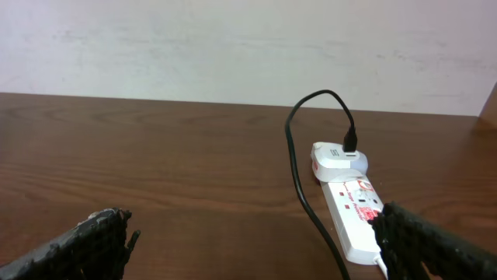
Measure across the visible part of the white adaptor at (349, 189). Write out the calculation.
Physical size ≈ 15.5 cm
Edge pixels: (332, 143), (376, 263)
Size in the image = √((376 − 332)² + (263 − 143)²) = 128 px
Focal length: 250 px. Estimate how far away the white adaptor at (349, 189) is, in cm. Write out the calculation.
Depth = focal length × physical size ÷ size in the image = 250 × 15.5 ÷ 128 = 30.3 cm
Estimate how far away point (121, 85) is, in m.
0.61
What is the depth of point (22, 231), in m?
0.29
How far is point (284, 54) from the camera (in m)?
0.56
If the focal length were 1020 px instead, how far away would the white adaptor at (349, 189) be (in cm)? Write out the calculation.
Depth = focal length × physical size ÷ size in the image = 1020 × 15.5 ÷ 128 = 123.5 cm
